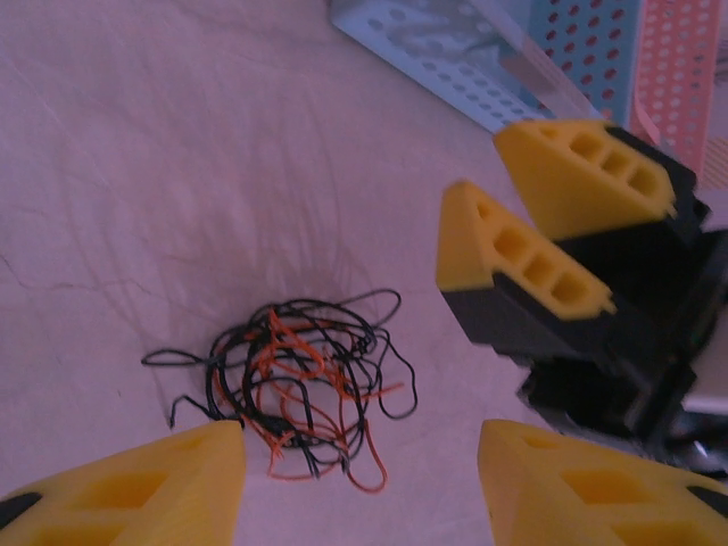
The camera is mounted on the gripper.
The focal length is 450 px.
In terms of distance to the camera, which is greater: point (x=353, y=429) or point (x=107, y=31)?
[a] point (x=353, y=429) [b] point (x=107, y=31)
a
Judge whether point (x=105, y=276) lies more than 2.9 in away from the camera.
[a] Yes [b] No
a
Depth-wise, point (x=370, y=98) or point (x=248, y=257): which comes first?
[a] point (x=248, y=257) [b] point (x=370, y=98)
a
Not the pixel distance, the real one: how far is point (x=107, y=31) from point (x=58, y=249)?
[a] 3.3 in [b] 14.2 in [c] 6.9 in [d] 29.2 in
a
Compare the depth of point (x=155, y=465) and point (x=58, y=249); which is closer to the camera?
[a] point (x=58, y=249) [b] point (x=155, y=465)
b
